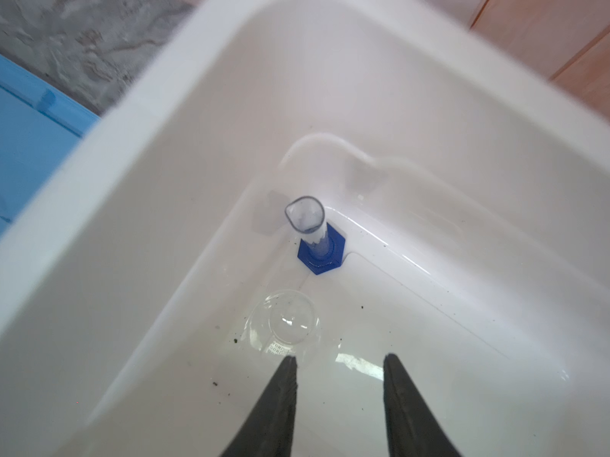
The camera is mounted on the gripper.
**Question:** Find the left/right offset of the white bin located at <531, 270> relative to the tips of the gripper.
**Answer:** 10.5cm to the right

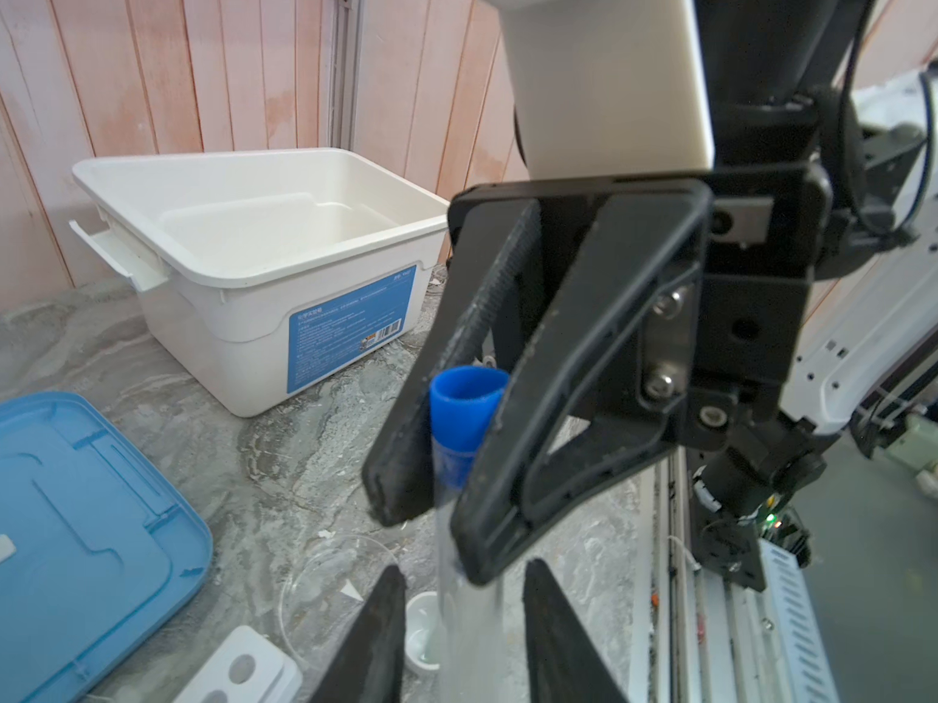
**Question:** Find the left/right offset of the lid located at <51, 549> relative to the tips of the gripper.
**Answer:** 28.9cm to the left

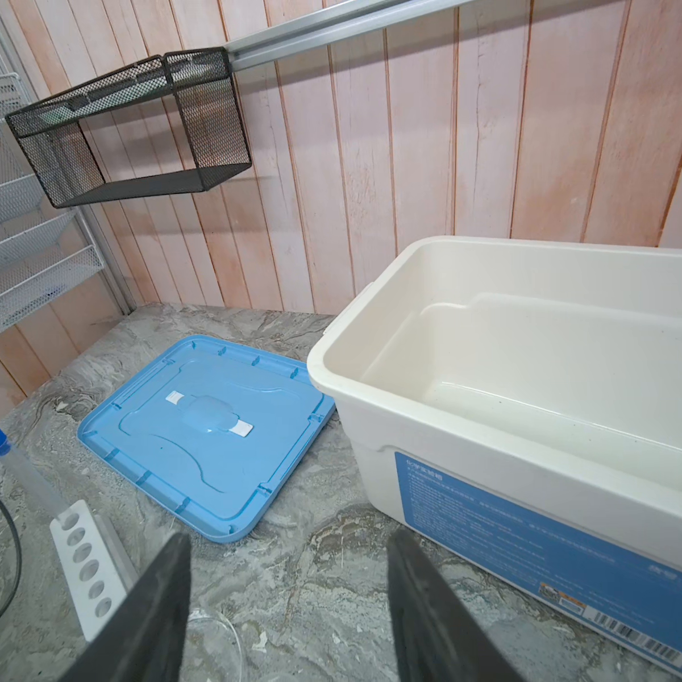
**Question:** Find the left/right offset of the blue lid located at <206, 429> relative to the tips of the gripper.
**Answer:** 10.2cm to the left

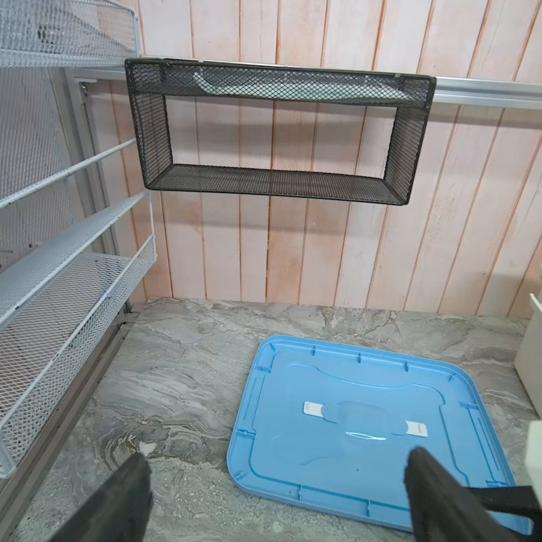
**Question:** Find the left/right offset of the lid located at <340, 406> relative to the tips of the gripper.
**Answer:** 9.4cm to the right

